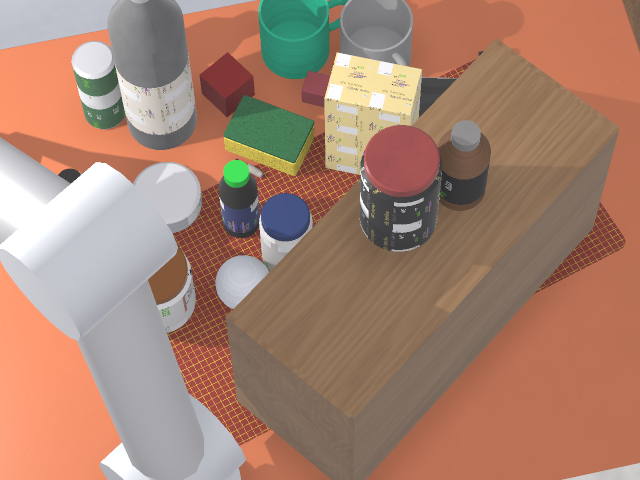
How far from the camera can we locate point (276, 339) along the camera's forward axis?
2.05 metres

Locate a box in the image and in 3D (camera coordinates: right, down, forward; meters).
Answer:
[366,106], at (0.054, -0.155, 2.254)

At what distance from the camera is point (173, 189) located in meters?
2.37

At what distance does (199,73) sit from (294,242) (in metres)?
0.33

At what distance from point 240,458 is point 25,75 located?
25.27 inches

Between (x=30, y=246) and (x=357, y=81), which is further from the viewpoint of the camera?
(x=357, y=81)

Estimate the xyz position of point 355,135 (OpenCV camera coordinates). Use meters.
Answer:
(0.042, -0.125, 2.324)

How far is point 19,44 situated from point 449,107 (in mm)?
962

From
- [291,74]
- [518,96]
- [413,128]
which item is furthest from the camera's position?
[291,74]

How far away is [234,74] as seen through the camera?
2424mm

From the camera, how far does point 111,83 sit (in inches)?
92.72

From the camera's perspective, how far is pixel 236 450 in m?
2.11

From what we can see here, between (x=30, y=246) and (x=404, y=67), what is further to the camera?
(x=404, y=67)

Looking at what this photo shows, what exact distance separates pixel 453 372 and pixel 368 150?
38.5 cm

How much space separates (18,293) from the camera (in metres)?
2.35

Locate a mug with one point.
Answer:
(377, 30)

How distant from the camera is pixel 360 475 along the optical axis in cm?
220.8

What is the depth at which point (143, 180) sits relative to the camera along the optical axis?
237.5 centimetres

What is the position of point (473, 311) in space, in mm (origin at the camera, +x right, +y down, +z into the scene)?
(169, 79, 2141)
